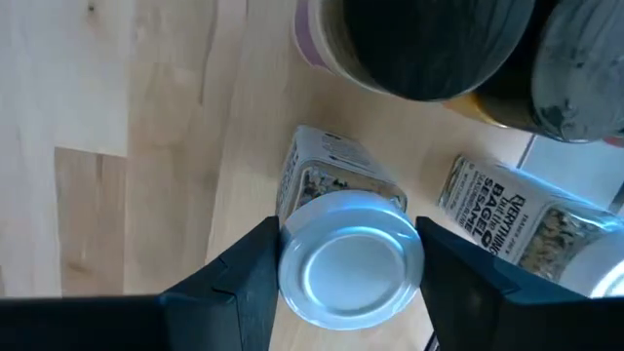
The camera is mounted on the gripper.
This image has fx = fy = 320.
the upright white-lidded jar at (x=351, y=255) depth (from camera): 9.0 centimeters.
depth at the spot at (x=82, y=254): 23.7 centimeters.
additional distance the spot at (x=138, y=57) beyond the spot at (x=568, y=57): 11.9 centimeters.
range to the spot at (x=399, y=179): 21.1 centimeters.
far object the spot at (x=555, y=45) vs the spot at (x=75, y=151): The spot at (x=75, y=151).
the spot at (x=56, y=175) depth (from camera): 21.3 centimeters.
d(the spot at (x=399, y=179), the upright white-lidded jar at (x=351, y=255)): 13.1 centimeters.
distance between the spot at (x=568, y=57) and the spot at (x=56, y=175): 27.7 centimeters.
